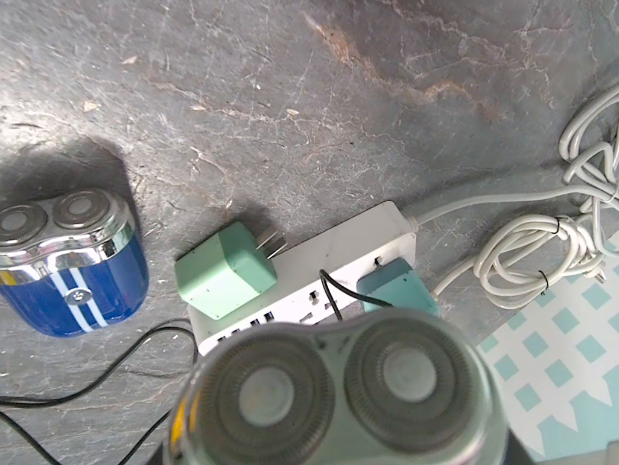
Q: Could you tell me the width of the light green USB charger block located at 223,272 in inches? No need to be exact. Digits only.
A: 2
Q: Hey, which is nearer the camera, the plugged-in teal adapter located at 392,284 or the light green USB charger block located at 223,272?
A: light green USB charger block
